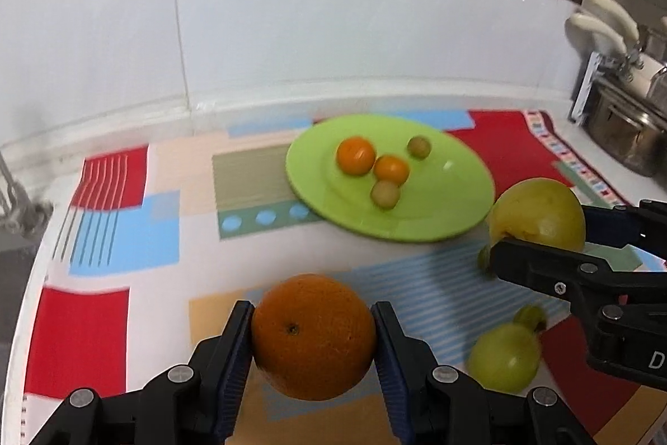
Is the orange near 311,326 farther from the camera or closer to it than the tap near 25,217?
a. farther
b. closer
b.
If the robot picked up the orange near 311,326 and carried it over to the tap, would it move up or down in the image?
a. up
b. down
a.
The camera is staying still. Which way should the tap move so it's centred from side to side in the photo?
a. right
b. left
a.
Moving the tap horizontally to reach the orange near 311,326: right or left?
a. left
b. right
b.
